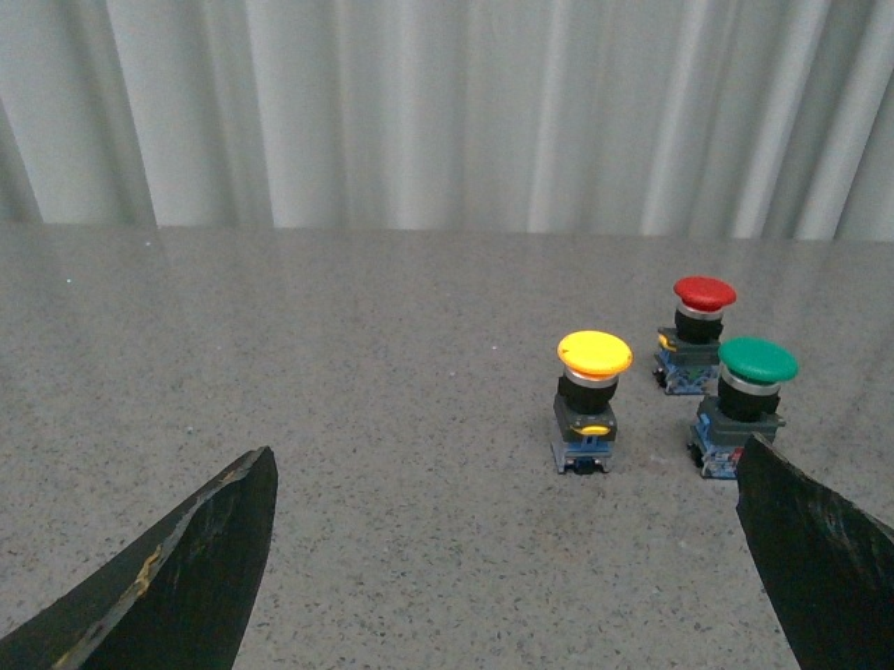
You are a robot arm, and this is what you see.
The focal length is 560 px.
finger-to-yellow cap at (x=591, y=352) gap: 20 cm
